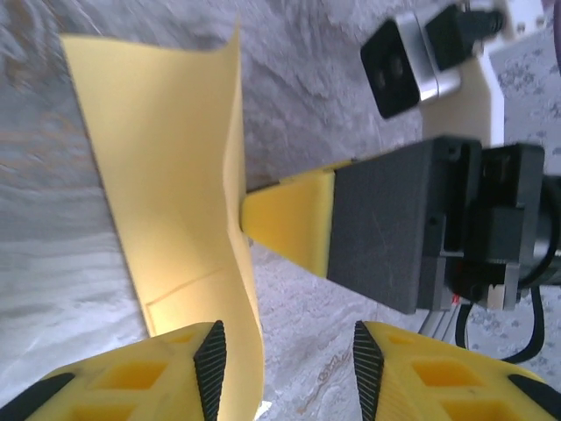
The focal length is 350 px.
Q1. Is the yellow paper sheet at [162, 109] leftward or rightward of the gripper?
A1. left

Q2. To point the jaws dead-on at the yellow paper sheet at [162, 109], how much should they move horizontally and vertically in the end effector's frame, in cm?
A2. left 5.2 centimeters, then up 4.9 centimeters

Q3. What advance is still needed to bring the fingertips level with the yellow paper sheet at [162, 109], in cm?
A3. 7.5 centimeters

